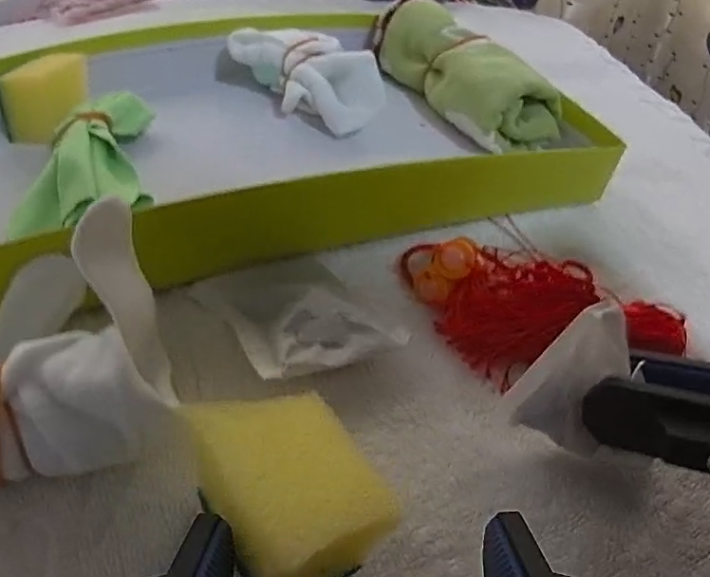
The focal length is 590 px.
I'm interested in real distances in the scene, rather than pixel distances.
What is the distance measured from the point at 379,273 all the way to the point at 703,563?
14.4 centimetres

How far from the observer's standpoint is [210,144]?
0.785ft

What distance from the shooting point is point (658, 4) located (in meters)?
0.764

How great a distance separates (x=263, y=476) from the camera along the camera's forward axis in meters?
0.110

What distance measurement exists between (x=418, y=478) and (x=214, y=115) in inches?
7.44

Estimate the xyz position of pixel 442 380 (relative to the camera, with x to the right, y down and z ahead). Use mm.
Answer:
(27, 27, 174)

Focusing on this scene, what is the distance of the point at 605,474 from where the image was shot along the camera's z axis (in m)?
0.158

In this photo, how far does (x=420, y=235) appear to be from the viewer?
221 millimetres

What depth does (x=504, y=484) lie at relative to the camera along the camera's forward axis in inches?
5.92

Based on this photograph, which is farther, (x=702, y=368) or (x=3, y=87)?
(x=3, y=87)

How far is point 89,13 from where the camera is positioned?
352mm

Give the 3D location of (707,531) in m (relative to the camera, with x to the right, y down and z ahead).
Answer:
(0.111, 0.072, 0.146)

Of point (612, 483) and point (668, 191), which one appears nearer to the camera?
point (612, 483)

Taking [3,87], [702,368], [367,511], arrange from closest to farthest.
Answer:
[367,511] < [702,368] < [3,87]

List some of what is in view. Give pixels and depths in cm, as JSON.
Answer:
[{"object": "bag", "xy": [567, 377], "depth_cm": 14.2}, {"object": "rolled green towel", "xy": [472, 87], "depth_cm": 25.5}, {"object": "green cloth", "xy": [92, 149], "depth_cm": 19.4}, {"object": "flat plastic packet", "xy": [310, 325], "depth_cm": 16.3}, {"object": "lime-green tray", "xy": [263, 206], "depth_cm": 17.4}, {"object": "yellow sponge", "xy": [296, 491], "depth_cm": 10.9}]

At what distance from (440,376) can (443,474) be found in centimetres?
3.4

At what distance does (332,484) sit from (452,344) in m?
0.083

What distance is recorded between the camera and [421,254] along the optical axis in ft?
0.695
